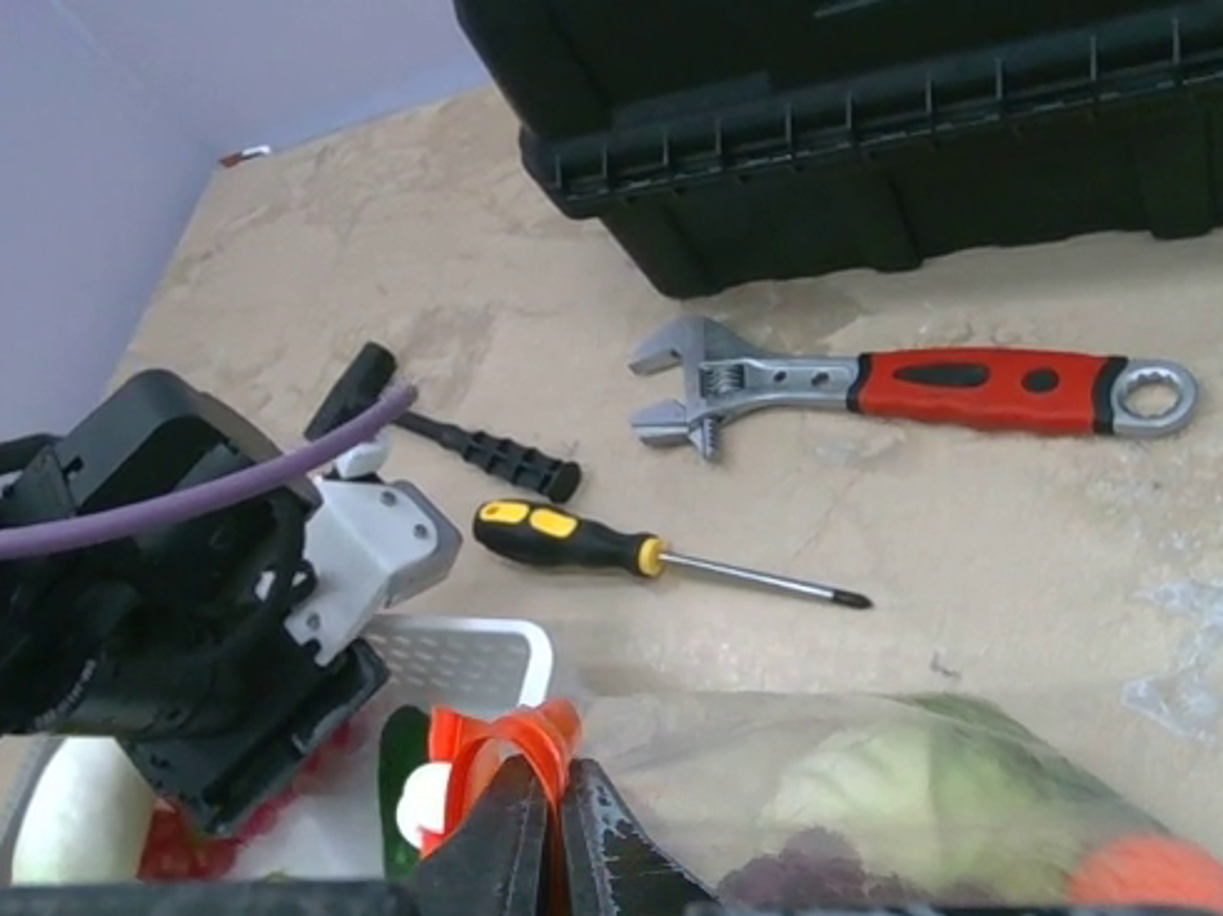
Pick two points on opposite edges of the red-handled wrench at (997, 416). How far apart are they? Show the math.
Actual size ≈ 20.8 cm
Opposite edges: (687, 386), (1169, 433)
Size in pixels = √((1169 - 687)² + (433 - 386)²) = 484 px
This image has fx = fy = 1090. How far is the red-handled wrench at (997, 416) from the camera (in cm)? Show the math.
Depth = focal length · actual size / size in pixels = 1090 · 20.8 / 484 = 46.8 cm
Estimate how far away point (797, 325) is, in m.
0.529
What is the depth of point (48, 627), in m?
0.320
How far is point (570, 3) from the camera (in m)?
0.426
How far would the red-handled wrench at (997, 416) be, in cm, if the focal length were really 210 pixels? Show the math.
Depth = focal length · actual size / size in pixels = 210 · 20.8 / 484 = 9.0 cm
